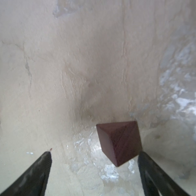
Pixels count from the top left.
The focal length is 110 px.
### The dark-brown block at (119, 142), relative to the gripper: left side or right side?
Easy: right.

